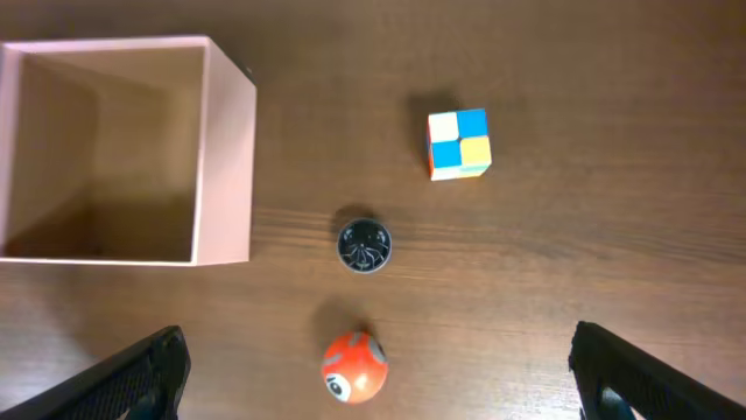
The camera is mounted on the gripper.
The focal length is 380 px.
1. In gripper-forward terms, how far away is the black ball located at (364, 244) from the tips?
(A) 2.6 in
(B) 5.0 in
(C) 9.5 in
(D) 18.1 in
(C) 9.5 in
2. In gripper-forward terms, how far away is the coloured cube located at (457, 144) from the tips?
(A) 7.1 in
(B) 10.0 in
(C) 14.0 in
(B) 10.0 in
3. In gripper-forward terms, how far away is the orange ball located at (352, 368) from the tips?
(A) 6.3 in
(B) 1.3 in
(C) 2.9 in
(A) 6.3 in
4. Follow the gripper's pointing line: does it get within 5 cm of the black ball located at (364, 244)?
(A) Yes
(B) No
(B) No
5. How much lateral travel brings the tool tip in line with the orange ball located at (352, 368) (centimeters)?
left 1.5 cm
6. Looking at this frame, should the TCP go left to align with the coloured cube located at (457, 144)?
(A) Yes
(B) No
(B) No
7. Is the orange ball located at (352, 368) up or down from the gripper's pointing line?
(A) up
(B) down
(B) down
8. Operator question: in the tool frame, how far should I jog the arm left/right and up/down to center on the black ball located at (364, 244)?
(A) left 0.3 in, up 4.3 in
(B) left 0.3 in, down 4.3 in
(B) left 0.3 in, down 4.3 in
